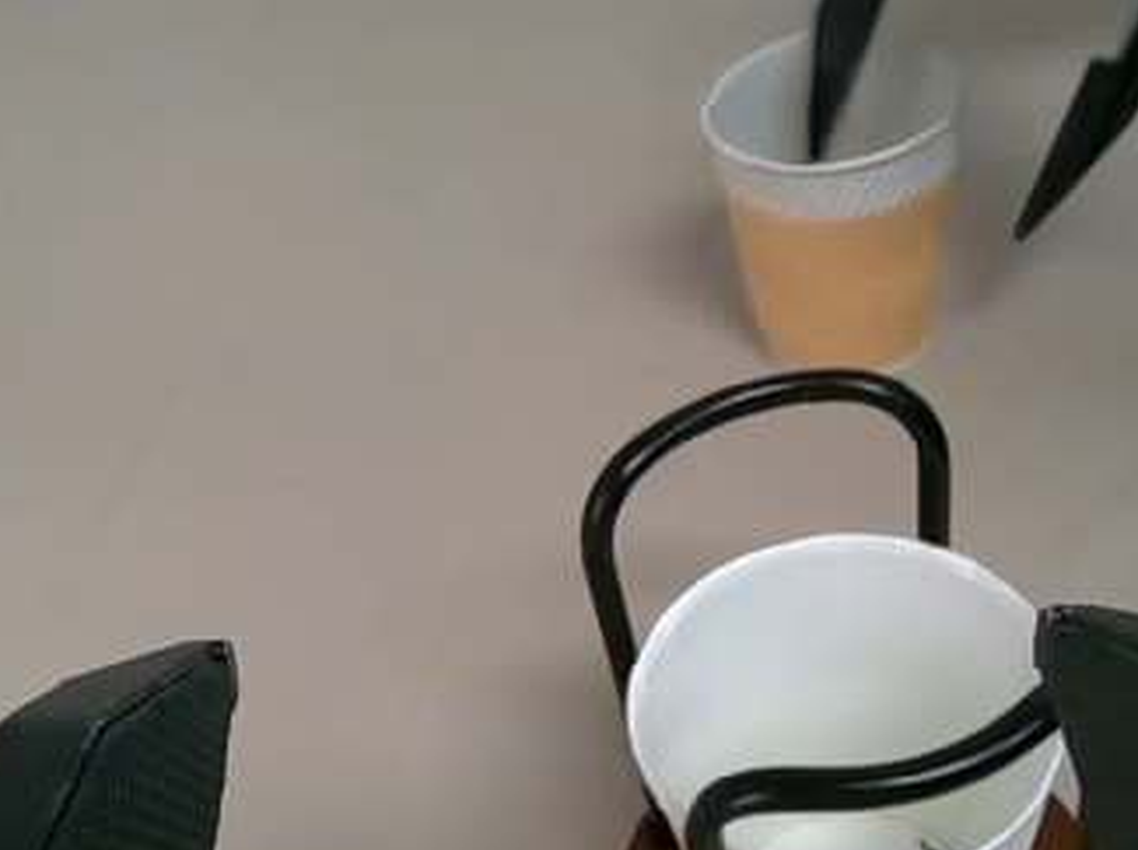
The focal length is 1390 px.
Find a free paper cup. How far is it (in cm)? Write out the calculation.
Pixel: (835, 236)
Edge pixels: (726, 198), (946, 206)
Apparent span = sqrt((946 - 726)**2 + (206 - 198)**2) = 220 px
Physical span ~ 5.9 cm
Depth = focal length * physical span / apparent span = 1390 * 5.9 / 220 = 37.3 cm
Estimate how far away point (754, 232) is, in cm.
38.3
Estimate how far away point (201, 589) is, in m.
0.402
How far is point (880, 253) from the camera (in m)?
0.373
